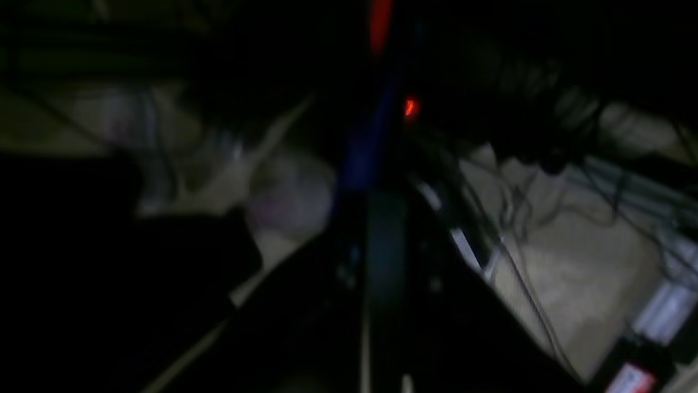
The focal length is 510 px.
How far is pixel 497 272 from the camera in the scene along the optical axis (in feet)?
3.236

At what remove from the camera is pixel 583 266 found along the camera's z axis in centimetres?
93.1

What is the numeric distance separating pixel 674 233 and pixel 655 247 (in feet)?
0.142

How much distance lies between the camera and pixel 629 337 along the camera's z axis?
904mm

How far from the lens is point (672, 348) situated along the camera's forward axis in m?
0.875

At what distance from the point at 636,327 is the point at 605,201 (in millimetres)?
245

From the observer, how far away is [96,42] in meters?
0.576

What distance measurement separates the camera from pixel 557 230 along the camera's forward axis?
0.934 meters

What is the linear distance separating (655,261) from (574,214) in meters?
0.165

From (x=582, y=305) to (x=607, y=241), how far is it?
5.28 inches

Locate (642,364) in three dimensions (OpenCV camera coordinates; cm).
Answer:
(53.5, 30.4, 87.5)

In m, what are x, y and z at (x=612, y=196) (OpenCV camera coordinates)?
(0.465, 0.000, 0.881)

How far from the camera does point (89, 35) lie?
1.865 ft

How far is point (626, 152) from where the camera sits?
83.1cm

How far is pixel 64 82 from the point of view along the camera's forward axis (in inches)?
21.91

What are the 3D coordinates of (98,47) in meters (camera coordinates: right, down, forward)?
(-0.264, -0.155, 0.579)

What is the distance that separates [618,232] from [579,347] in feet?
0.788

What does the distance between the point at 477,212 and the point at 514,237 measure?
0.280ft
